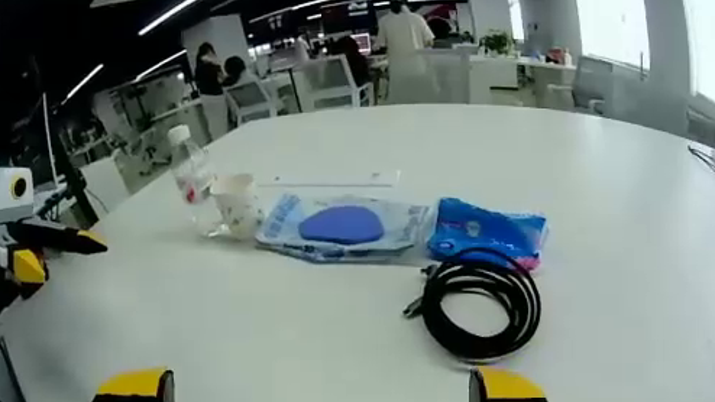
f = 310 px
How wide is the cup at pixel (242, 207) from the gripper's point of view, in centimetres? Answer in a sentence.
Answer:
The cup at pixel (242, 207) measures 5.4 cm across.
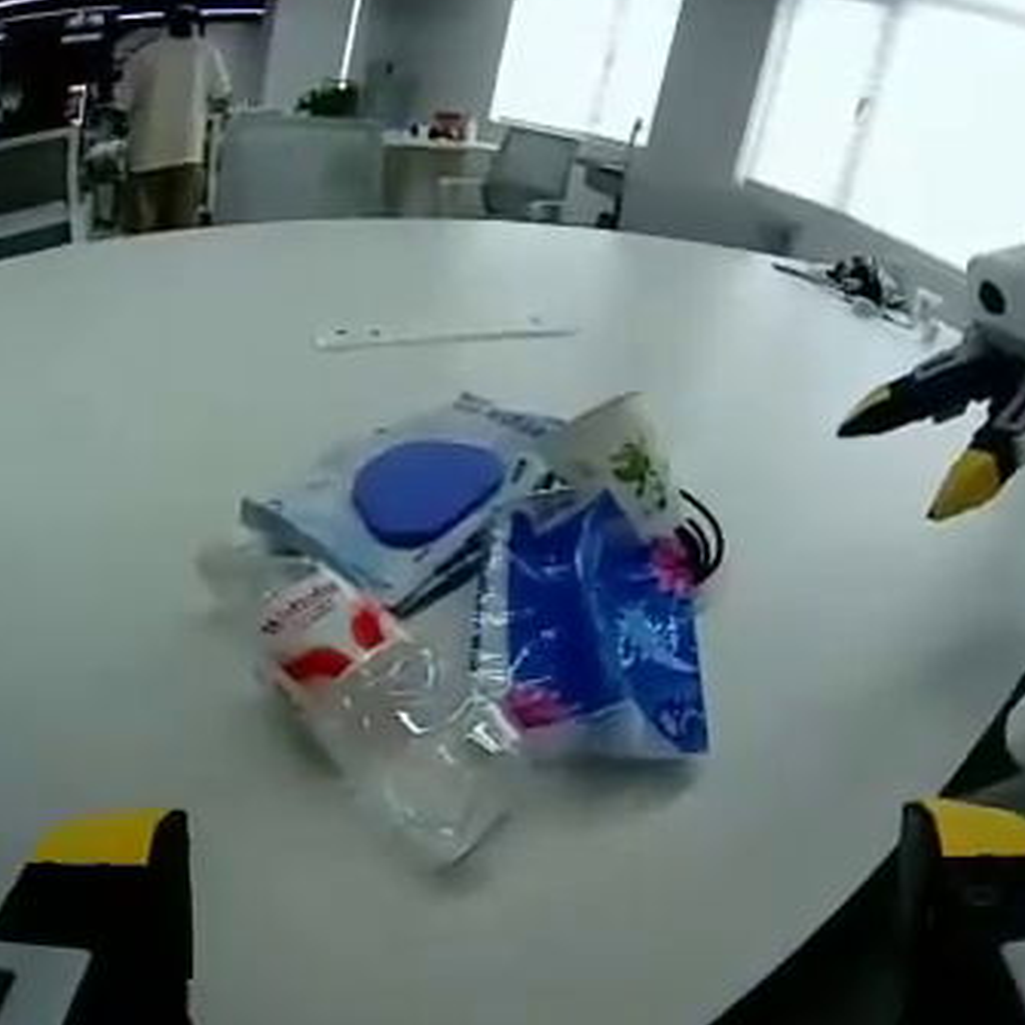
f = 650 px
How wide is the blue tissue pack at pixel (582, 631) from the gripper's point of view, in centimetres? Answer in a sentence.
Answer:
The blue tissue pack at pixel (582, 631) measures 10.9 cm across.
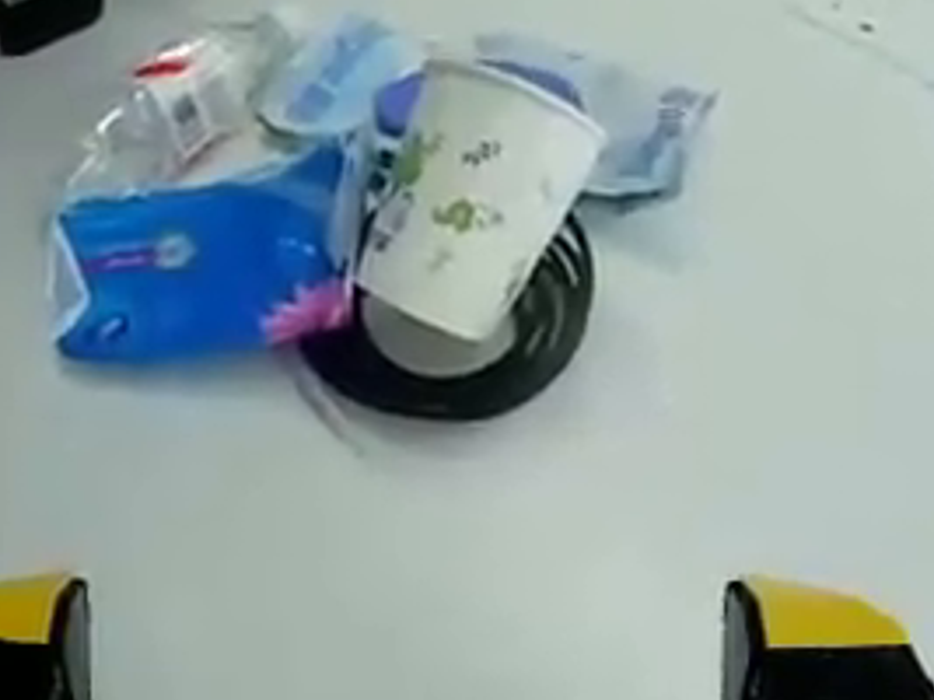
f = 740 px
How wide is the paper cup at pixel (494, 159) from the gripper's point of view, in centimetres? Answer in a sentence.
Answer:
The paper cup at pixel (494, 159) measures 5.6 cm across.
